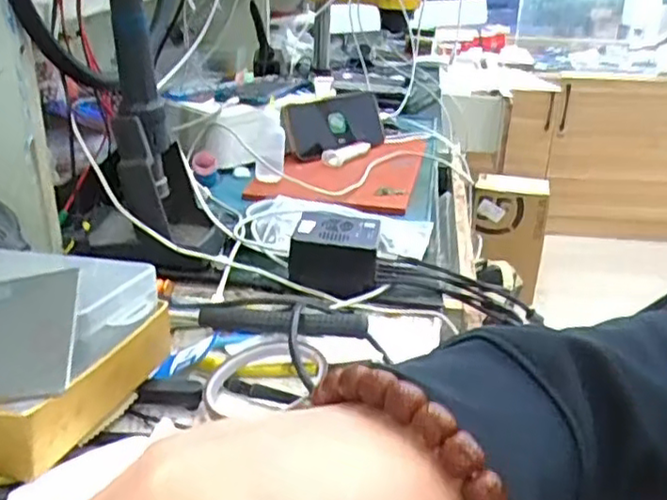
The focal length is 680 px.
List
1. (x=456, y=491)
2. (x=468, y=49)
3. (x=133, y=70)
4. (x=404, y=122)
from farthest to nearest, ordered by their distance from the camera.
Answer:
(x=468, y=49) > (x=404, y=122) > (x=133, y=70) > (x=456, y=491)

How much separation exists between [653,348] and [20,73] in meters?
0.527

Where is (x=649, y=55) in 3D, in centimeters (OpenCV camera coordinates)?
(120.0, -73.7, 259.1)

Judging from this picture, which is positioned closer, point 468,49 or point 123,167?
point 123,167

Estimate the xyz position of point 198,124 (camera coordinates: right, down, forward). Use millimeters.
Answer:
(-182, -170, 923)

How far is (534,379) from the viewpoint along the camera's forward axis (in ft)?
0.768

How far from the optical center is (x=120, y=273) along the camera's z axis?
47.6cm

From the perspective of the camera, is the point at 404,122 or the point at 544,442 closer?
the point at 544,442

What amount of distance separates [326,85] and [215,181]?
0.846 ft

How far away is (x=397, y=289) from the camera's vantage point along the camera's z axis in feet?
2.068

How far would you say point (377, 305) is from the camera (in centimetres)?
61.4

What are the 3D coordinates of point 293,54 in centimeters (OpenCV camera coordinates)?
(-9.9, -49.0, 171.2)

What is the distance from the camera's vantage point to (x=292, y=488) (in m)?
0.163

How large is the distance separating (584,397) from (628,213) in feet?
9.001

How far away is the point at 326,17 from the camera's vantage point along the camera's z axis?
4.858ft

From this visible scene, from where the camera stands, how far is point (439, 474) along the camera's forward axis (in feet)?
0.614

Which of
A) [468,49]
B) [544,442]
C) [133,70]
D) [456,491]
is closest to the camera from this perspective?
[456,491]

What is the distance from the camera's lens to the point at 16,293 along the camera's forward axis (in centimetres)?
40.6

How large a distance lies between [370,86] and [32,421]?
118.4cm

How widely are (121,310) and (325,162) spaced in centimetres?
54.6

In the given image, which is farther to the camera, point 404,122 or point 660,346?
point 404,122

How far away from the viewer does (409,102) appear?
1.287 m

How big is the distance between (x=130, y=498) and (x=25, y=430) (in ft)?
0.716
